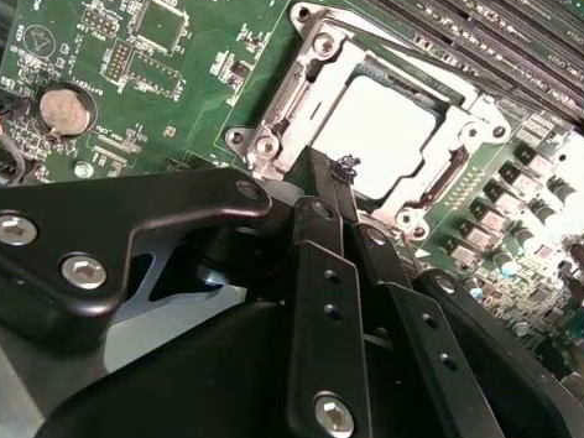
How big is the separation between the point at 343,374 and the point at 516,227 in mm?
184

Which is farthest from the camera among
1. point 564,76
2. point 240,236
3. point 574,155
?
point 574,155

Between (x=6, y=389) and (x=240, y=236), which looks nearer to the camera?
(x=6, y=389)

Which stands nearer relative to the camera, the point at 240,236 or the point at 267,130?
the point at 240,236

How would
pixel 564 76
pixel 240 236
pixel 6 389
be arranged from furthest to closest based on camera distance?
pixel 564 76
pixel 240 236
pixel 6 389

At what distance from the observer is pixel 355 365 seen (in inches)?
2.92

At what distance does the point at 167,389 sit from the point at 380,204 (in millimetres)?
160

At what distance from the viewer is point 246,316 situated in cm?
8.4

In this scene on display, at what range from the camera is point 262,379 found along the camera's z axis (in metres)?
0.074

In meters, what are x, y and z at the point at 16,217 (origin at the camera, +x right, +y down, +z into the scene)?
(-0.042, 0.000, 0.074)

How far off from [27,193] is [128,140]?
0.438ft

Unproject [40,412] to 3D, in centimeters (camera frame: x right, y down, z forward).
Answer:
(-3.2, 2.4, 6.1)

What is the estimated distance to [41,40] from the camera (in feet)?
0.609

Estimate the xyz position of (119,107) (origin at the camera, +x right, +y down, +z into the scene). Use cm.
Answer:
(-7.1, -4.6, 19.9)

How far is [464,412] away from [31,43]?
0.196 m

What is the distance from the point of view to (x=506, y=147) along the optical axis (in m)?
0.208

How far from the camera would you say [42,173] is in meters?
0.214

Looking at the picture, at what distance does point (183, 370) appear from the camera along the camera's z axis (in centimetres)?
6.9

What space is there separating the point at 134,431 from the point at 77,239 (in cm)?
3.2

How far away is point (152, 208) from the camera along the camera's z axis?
9.1 centimetres

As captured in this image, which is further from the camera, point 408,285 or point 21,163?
point 21,163

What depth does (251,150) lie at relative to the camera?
20.1 cm
